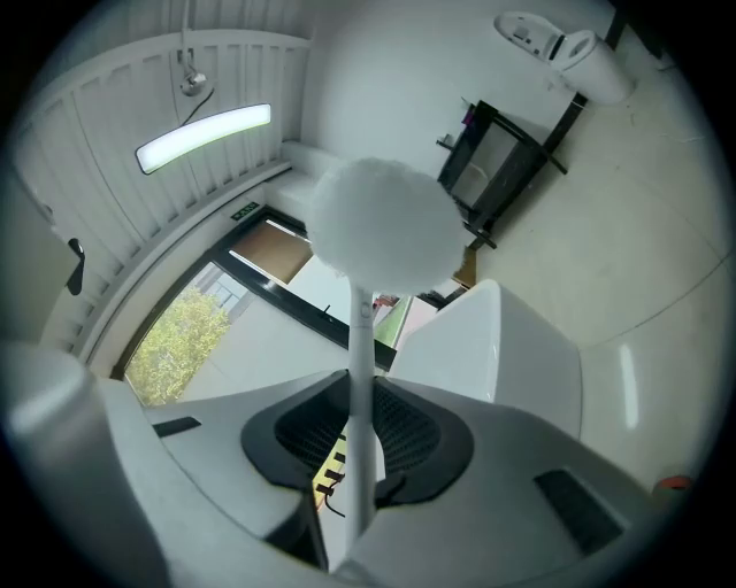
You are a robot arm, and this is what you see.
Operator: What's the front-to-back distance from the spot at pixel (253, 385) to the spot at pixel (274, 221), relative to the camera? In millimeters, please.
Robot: 810 mm, approximately.
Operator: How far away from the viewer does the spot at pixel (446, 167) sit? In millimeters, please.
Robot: Roughly 1166 mm from the viewpoint.
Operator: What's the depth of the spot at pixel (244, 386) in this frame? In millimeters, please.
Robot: Depth: 1111 mm.
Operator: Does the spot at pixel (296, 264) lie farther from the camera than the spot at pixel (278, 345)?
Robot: yes
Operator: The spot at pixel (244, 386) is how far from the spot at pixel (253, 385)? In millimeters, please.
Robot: About 79 mm apart.
